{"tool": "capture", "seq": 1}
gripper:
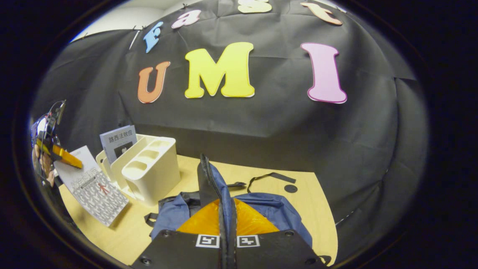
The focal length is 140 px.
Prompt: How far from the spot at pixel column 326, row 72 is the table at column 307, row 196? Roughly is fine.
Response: Around 21 inches.

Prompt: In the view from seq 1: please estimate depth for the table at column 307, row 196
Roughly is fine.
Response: Close to 17 inches.

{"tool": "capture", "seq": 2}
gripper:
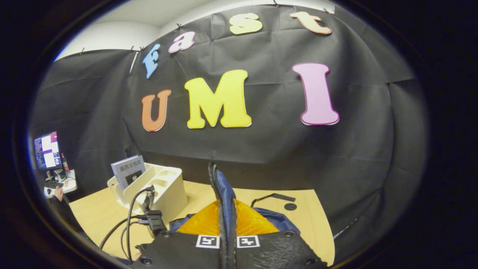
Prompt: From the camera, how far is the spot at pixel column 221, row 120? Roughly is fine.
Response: Somewhere near 25 inches.

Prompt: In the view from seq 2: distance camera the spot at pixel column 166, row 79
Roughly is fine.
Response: The depth is 29 inches.

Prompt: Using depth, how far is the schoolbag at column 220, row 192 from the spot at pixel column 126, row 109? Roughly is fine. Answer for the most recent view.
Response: ~50 inches

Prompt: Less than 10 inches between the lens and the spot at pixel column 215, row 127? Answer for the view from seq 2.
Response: no

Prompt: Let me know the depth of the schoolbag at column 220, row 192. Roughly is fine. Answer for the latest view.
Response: Estimated at 5 inches.

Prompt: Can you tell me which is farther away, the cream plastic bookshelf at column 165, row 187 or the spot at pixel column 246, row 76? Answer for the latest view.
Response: That's the spot at pixel column 246, row 76.

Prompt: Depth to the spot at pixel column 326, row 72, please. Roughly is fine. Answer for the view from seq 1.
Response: Depth: 16 inches.

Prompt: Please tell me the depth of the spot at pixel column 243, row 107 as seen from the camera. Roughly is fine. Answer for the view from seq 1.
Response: Close to 22 inches.

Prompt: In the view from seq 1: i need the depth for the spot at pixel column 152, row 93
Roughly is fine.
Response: Looks like 28 inches.

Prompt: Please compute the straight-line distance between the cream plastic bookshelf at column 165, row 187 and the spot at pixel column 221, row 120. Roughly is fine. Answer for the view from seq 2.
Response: Estimated: 16 inches.

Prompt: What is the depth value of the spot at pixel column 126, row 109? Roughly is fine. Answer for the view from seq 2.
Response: The camera is 35 inches from the spot at pixel column 126, row 109.

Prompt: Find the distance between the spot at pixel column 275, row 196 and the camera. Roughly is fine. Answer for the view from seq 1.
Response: Estimated at 14 inches.

